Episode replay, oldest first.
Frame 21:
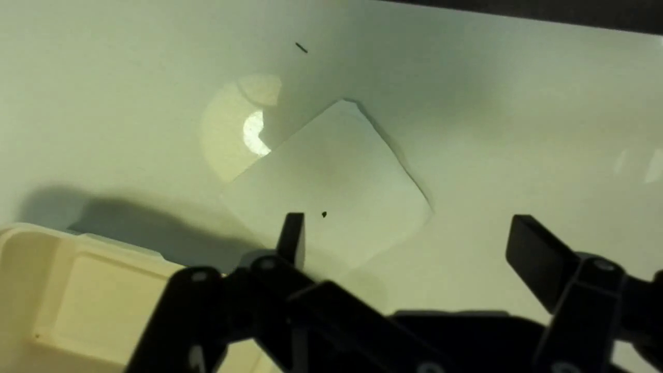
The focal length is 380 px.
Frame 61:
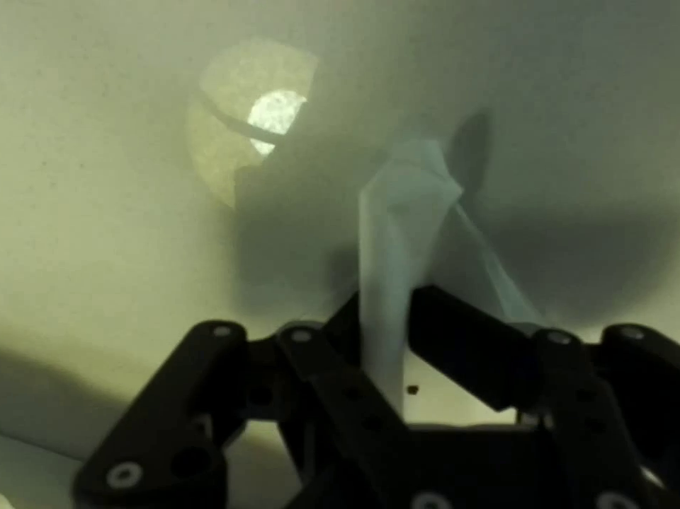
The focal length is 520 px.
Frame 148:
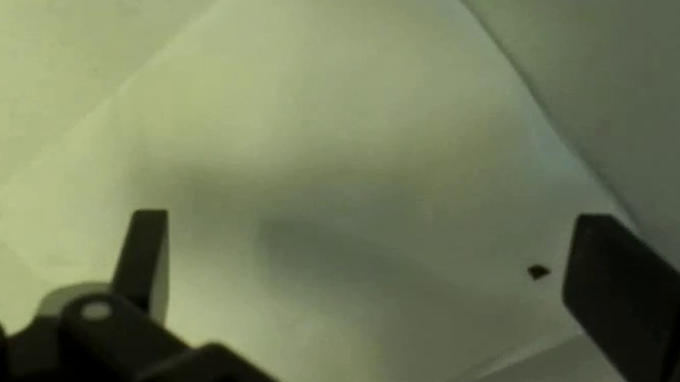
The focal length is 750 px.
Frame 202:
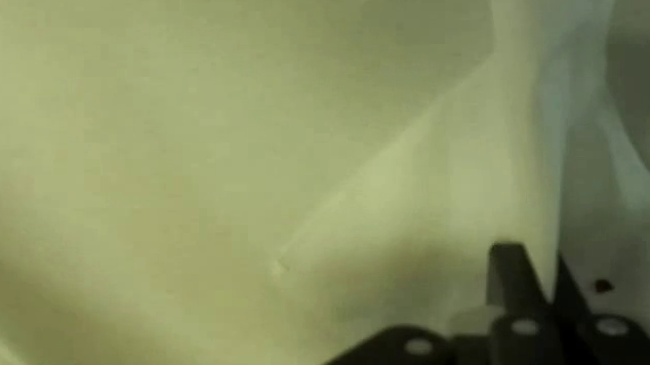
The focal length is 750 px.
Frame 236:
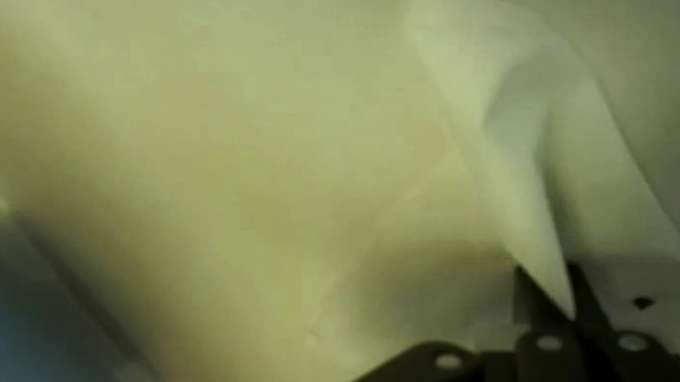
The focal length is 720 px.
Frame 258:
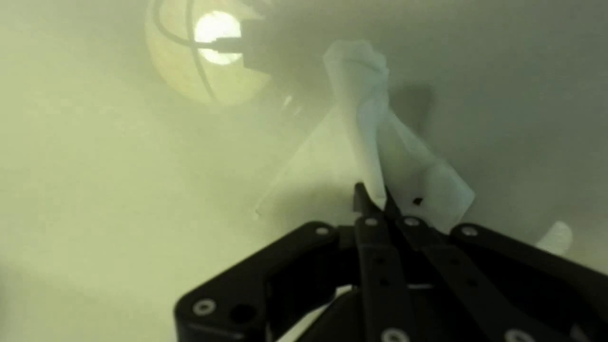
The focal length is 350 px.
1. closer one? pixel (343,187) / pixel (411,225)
pixel (411,225)
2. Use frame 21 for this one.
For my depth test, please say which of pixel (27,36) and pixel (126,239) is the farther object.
pixel (126,239)
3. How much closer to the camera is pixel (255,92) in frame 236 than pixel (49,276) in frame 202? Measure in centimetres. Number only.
3.5
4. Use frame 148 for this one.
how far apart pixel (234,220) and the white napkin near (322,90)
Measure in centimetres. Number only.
4.0
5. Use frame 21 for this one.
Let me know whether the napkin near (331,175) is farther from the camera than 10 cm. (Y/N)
Y
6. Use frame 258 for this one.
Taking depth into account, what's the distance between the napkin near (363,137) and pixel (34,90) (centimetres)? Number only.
14.4
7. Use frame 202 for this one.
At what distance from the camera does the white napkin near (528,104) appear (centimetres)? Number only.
15.1
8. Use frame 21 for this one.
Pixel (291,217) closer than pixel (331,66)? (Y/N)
Y
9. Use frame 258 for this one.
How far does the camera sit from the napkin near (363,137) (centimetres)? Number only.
14.3
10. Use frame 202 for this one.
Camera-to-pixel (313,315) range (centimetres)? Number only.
18.0
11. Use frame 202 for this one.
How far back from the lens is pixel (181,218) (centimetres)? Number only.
17.3
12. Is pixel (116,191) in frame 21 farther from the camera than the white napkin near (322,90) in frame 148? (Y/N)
Y
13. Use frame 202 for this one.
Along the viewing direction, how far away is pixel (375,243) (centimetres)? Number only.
17.2
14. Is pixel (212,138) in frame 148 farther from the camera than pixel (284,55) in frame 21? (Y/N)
N
